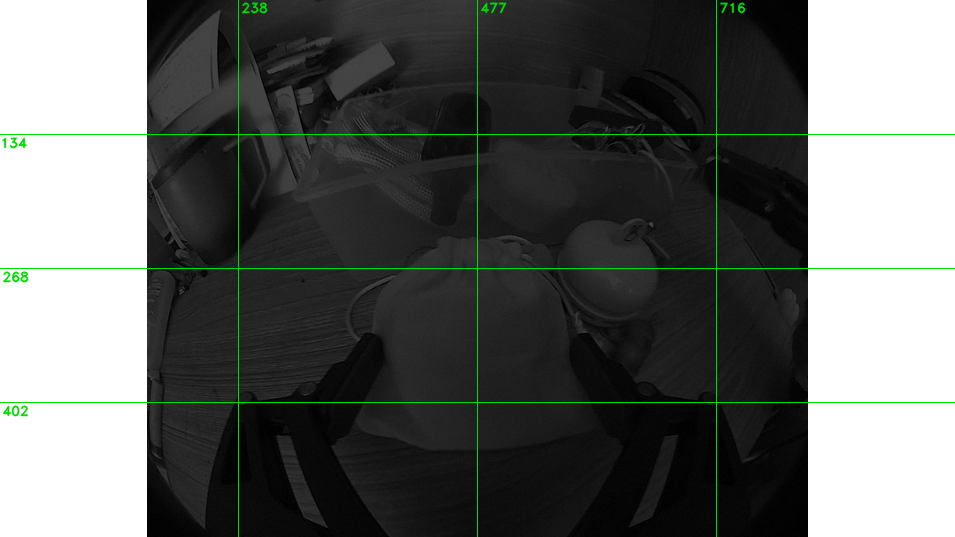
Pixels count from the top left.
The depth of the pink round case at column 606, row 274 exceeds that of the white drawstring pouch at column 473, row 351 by 2.4 cm.
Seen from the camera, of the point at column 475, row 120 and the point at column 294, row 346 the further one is the point at column 475, row 120.
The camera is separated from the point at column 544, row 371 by 9.3 cm.
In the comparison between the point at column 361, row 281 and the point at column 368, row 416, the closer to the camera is the point at column 368, row 416.
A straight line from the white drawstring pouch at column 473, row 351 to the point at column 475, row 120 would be 13.3 cm long.
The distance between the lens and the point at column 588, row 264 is 11.8 cm.
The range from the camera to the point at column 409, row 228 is 12.2 cm.
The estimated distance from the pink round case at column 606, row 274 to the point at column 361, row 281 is 13.9 cm.
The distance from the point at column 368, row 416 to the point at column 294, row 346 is 6.7 cm.
